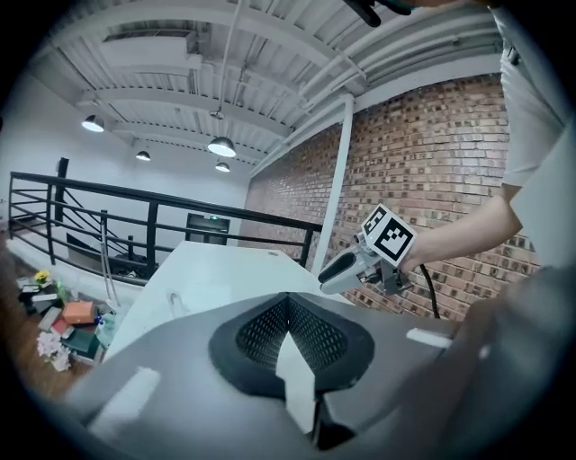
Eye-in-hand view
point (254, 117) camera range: 7.6 feet.
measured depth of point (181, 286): 1.0 feet.
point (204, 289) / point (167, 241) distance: 19.9 feet.
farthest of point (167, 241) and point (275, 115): Point (167, 241).
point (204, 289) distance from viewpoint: 1.1 feet.
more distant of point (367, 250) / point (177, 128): Point (177, 128).
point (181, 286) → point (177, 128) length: 17.0 feet.
